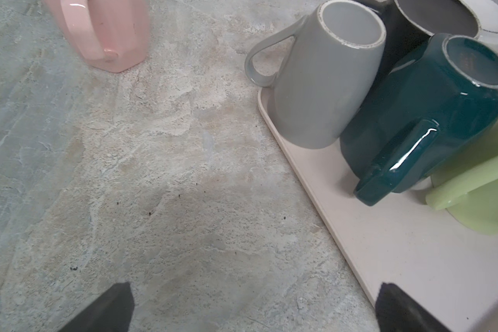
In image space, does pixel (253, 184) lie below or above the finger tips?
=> above
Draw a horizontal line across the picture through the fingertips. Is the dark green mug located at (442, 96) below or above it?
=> above
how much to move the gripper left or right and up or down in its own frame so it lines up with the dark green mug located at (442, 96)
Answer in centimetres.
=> 12.4 right / 4.1 up
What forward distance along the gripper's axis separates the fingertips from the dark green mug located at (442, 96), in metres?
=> 0.099
